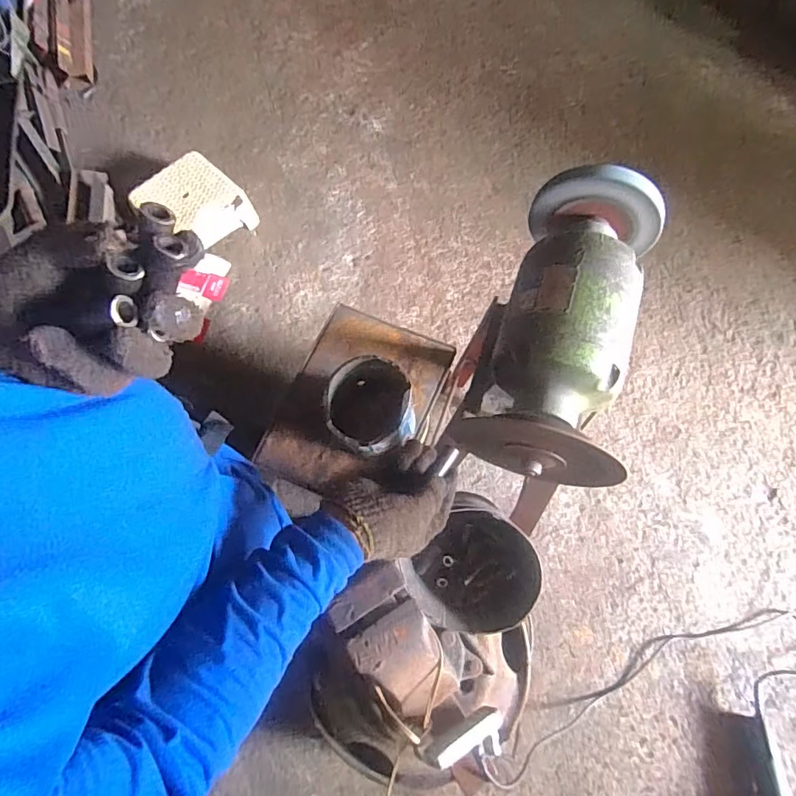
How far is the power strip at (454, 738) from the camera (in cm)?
78.0
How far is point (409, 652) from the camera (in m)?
0.761
